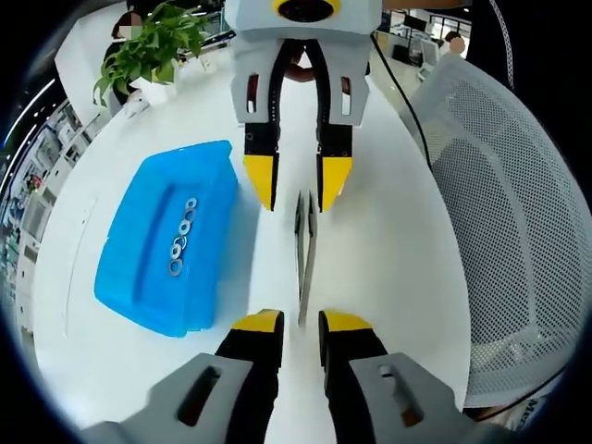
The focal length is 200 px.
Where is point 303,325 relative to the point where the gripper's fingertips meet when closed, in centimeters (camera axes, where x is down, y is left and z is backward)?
(1.8, 0.1, -1.7)

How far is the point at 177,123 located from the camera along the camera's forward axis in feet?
0.999

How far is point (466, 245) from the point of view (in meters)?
0.171

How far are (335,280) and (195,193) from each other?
0.565 ft

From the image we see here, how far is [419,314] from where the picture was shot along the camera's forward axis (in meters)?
0.127

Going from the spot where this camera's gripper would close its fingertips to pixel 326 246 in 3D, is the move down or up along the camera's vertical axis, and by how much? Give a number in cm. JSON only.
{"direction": "up", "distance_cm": 3.8}

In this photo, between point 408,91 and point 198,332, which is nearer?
point 198,332

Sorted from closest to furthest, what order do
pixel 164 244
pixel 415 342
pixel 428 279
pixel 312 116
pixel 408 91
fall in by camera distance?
pixel 415 342, pixel 428 279, pixel 164 244, pixel 312 116, pixel 408 91

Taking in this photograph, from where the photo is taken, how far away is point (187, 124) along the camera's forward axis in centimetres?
29.4

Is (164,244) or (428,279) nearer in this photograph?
(428,279)

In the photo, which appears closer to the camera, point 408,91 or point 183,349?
point 183,349

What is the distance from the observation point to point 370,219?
17.4cm

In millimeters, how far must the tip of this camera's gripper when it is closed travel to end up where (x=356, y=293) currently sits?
48

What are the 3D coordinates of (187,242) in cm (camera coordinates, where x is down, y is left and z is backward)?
(2.0, 10.9, -16.7)

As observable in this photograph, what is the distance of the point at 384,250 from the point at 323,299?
0.221 ft

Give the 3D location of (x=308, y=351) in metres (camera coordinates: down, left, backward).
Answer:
(0.095, -0.006, -0.122)

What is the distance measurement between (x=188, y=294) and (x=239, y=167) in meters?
0.159

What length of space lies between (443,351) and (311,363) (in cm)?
11.6

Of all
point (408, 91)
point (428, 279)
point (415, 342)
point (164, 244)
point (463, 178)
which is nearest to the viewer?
point (415, 342)

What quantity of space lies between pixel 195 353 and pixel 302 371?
3.51 inches

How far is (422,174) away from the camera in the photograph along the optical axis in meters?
0.200

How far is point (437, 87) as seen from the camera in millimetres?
194

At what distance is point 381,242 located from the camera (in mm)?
161

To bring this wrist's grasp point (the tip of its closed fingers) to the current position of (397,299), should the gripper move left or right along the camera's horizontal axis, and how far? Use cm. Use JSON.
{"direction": "right", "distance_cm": 7.5}

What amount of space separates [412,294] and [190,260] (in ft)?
0.554

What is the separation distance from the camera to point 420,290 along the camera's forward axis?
5.38 inches

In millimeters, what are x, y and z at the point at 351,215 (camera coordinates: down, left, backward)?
(-6, -47, -176)
